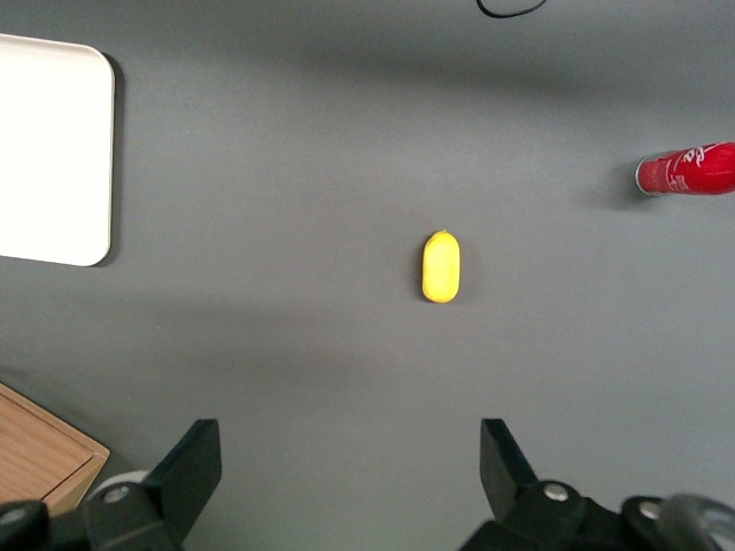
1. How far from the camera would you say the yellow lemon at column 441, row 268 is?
51.8 cm
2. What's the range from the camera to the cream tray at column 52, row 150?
54.4 cm
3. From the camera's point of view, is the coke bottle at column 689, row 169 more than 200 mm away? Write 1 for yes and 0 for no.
1
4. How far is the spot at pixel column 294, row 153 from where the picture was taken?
54.2 cm
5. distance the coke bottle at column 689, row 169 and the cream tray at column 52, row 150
73.0 cm
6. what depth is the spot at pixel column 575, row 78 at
52.5 cm
